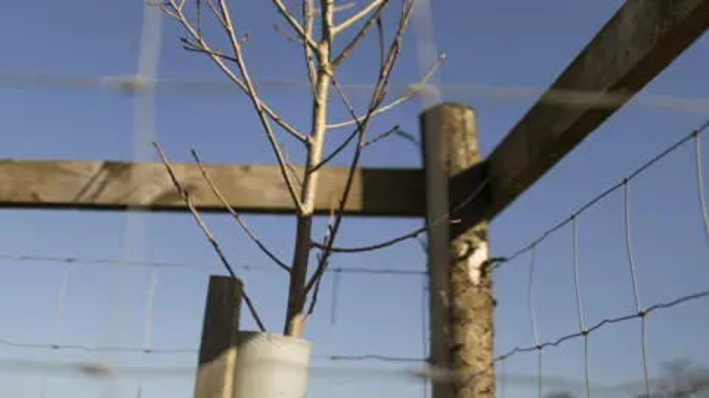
How far into the scene is the thin twig seen at <207, 231>, counting from the camera (feet)? No need to be exact. Say it as you would aloud.
=> five feet
